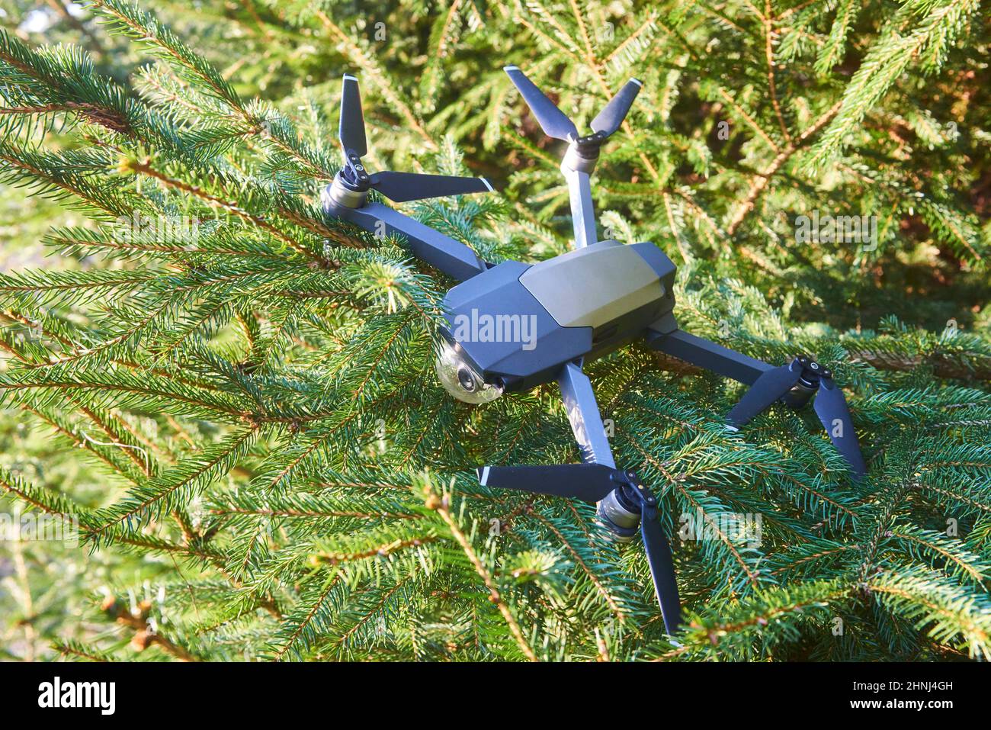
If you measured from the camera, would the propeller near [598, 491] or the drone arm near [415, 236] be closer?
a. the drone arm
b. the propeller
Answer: b
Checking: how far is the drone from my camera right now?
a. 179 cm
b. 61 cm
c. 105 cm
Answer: b
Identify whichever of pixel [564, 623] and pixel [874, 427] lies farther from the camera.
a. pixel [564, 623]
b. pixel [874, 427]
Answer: b
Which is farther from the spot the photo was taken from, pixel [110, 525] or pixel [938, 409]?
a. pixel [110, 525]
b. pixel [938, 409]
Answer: b
